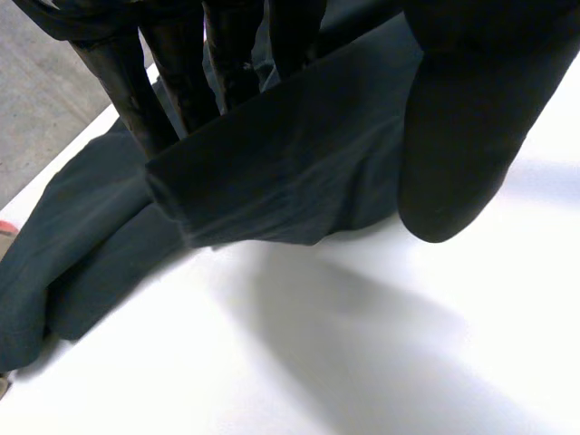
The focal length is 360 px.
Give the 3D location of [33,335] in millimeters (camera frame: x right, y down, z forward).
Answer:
(-207, 92, 282)

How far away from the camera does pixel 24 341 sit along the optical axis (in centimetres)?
28.0

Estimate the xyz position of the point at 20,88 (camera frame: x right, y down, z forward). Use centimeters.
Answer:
(-46.1, -22.5, 60.1)

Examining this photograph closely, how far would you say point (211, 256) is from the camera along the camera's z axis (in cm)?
27.3

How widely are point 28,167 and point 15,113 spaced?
0.303 feet

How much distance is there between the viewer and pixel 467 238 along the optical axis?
0.20m

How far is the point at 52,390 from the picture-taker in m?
0.26

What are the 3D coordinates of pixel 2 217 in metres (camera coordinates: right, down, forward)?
(-0.485, -0.004, 0.592)

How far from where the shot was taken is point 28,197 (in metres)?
0.59

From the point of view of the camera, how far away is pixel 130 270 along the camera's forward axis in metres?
0.29

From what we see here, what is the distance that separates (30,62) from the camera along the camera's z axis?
60.1 cm

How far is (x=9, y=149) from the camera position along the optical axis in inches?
24.03

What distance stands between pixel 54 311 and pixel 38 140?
18.92 inches

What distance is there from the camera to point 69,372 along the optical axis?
0.855 feet
